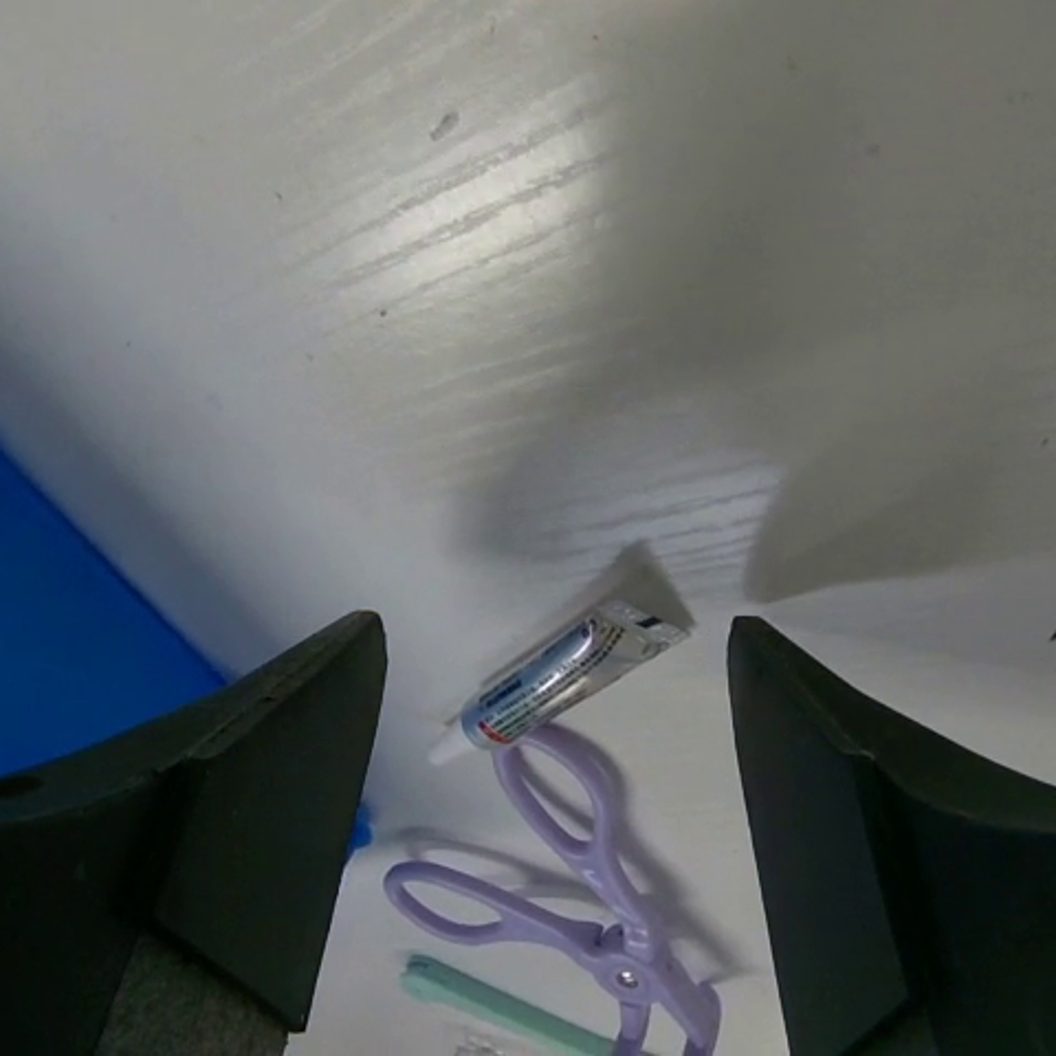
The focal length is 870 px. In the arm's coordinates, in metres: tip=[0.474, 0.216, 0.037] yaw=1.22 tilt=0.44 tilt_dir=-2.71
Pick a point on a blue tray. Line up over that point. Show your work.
Blue tray: pixel (12, 650)
Going straight down, the gripper lands at: (584, 579)
Offset right in the picture ~ -0.111 m
Offset up in the picture ~ -0.018 m
Picture right, in the arm's axes = (cos(yaw), sin(yaw)) = (cos(1.22), sin(1.22)) = (0.344, 0.939)
Picture up, in the arm's axes = (-sin(yaw), cos(yaw)) = (-0.939, 0.344)
Move = offset right * picture right + offset up * picture up = -0.111 * (0.344, 0.939) + (-0.018) * (-0.939, 0.344) = (-0.021, -0.110) m
New position = tip + move = (0.474, 0.216) + (-0.021, -0.110) = (0.453, 0.106) m
Length of the move = sqrt((-0.021)**2 + (-0.110)**2) = 0.112 m
Lined up already (within 0.02 m)? 0.112 >= 0.02, so no
